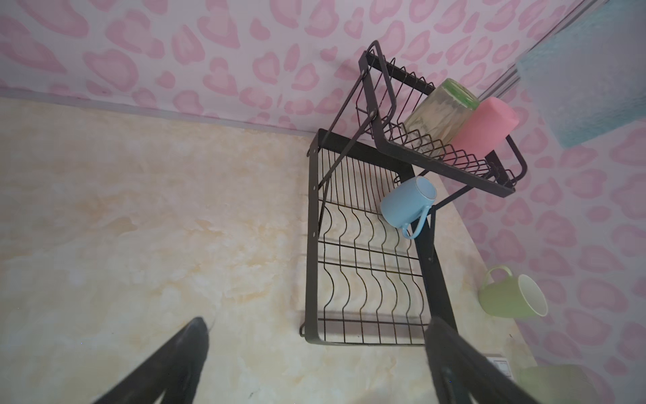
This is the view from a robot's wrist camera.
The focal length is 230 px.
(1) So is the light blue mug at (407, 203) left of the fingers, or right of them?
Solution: Right.
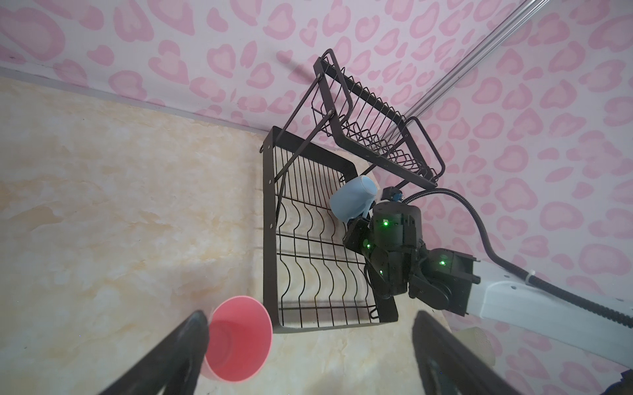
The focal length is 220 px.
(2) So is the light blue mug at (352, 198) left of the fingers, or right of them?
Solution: Right.
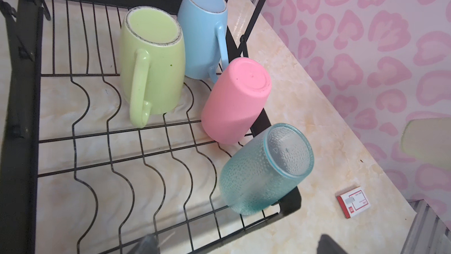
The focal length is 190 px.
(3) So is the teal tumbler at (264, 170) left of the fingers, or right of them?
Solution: Right.
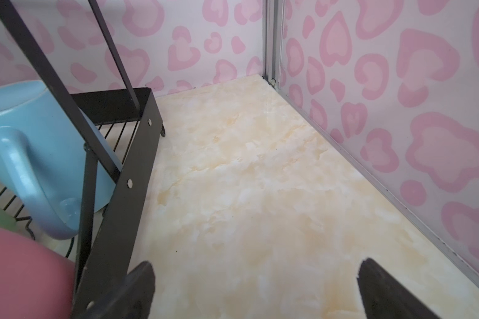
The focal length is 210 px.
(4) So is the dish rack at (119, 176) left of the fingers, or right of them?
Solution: Left.
